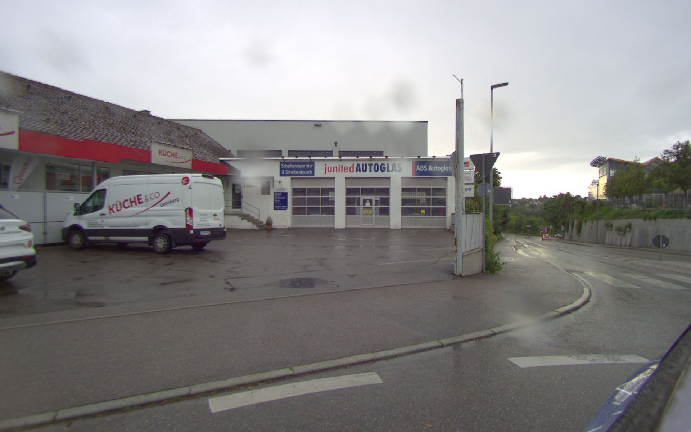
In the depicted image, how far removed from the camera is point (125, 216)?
1132cm

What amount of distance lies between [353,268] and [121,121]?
19.6m

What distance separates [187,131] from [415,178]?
18.4 metres

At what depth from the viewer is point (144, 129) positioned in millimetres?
22304

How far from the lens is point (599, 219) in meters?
51.5

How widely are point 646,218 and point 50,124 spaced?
4716 centimetres

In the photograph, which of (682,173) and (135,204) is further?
(682,173)

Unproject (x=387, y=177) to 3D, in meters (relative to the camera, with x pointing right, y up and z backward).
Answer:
(3.24, 2.33, -24.93)

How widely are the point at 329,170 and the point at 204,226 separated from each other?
1441 cm

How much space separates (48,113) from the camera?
16.4 m

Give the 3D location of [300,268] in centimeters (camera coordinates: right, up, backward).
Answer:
(-99, -133, -868)

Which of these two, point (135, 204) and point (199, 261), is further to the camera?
point (135, 204)

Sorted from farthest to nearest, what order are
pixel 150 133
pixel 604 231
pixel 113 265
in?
pixel 604 231, pixel 150 133, pixel 113 265

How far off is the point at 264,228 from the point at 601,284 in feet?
62.7

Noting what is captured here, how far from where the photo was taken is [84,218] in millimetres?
11719

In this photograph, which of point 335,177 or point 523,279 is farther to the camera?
point 335,177

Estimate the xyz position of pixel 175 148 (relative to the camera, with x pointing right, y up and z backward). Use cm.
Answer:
(-908, 335, -1957)

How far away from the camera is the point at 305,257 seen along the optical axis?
10.4m

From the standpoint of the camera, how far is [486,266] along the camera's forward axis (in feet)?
32.7

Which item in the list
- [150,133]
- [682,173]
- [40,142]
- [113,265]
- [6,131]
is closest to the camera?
[113,265]

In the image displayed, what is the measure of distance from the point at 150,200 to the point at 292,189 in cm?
1654

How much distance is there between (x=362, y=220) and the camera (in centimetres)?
2514

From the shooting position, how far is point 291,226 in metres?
25.3
